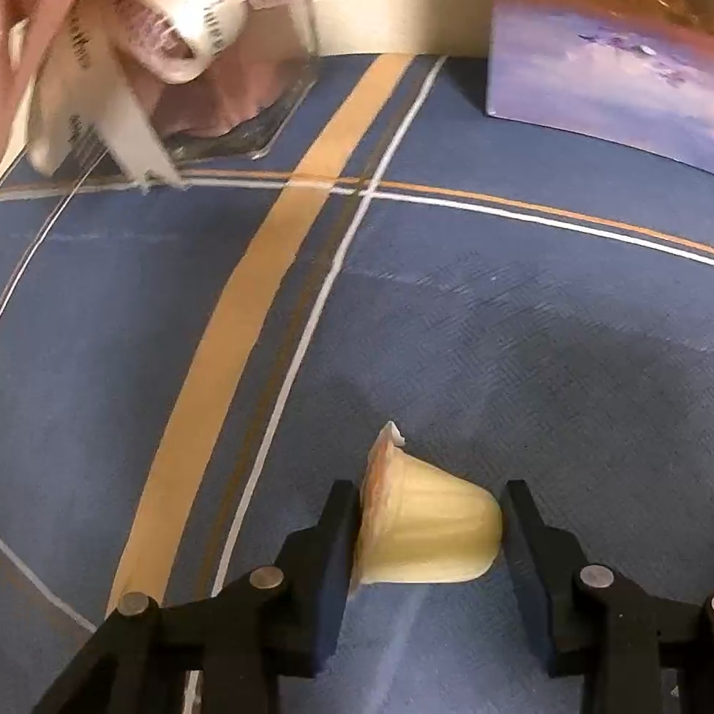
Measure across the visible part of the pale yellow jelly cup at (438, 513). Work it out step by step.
Actual span: about 3.5 cm
Edge pixels: (359, 506), (502, 519)
Span in pixels = sqrt((502 - 359)^2 + (519 - 506)^2) = 144 px
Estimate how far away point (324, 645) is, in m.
0.069
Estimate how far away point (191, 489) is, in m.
0.147
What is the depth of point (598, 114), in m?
0.199
